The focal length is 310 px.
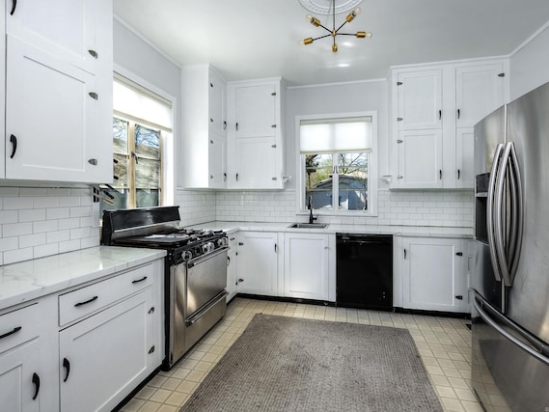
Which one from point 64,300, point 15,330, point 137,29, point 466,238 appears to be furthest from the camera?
point 466,238

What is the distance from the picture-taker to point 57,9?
62.2 inches

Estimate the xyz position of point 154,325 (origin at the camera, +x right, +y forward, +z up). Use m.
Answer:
(-0.82, 2.08, -0.82)

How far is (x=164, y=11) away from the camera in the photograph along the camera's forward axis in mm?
2398

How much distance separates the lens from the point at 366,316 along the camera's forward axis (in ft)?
10.9

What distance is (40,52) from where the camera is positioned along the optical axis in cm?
149

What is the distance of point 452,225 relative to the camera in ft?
12.5

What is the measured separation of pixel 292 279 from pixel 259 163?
4.95 ft

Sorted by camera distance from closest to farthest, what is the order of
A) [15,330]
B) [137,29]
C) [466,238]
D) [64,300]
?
1. [15,330]
2. [64,300]
3. [137,29]
4. [466,238]

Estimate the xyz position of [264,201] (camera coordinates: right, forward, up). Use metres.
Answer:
(-0.14, 4.30, 0.07)

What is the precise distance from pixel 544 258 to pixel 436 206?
102 inches

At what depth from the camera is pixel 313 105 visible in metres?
4.16

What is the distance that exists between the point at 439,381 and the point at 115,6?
3632mm

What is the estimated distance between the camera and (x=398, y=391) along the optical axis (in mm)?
2045

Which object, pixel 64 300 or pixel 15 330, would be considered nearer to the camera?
pixel 15 330

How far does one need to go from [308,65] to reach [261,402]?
127 inches

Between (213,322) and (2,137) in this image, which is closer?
(2,137)

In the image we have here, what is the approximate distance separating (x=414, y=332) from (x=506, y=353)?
143 cm

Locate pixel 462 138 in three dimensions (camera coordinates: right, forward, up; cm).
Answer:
(203, 343, 73)

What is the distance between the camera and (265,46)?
9.93 ft

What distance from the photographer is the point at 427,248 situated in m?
3.32

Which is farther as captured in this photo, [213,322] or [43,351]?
[213,322]

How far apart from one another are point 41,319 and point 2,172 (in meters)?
0.68
